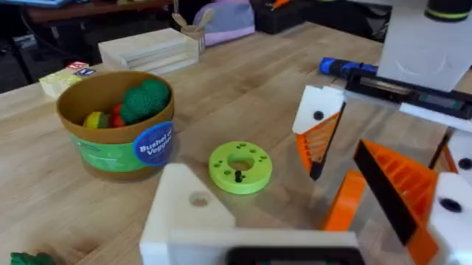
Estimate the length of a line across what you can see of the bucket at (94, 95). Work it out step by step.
Actual span ≈ 15.8 cm
Opposite edges: (115, 71), (115, 179)
Span in the image = 179 - 71 = 108 px
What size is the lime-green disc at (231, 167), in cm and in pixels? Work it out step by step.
Actual span ≈ 8.8 cm
Opposite edges: (209, 167), (271, 167)
Span in the image = 271 - 209 = 62 px
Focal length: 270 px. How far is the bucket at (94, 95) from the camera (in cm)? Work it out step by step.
Distance from the camera = focal length · actual span / span in the image = 270 · 15.8 / 108 = 39.5 cm
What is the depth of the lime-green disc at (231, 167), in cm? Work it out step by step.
Distance from the camera = focal length · actual span / span in the image = 270 · 8.8 / 62 = 38.3 cm
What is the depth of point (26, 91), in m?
0.527
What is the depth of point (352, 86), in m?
0.271
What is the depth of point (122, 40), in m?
0.618
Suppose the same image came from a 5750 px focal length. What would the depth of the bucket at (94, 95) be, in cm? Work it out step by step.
Distance from the camera = focal length · actual span / span in the image = 5750 · 15.8 / 108 = 841.2 cm
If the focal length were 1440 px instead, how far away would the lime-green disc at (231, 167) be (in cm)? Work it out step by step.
Distance from the camera = focal length · actual span / span in the image = 1440 · 8.8 / 62 = 204.4 cm
